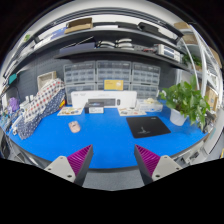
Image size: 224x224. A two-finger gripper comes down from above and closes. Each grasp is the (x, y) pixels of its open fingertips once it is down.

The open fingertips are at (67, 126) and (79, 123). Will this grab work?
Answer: Yes

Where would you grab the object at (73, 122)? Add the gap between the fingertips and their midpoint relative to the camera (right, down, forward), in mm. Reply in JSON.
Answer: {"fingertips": [[68, 129], [79, 124]], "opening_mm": 80, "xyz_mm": [-224, 90, 482]}

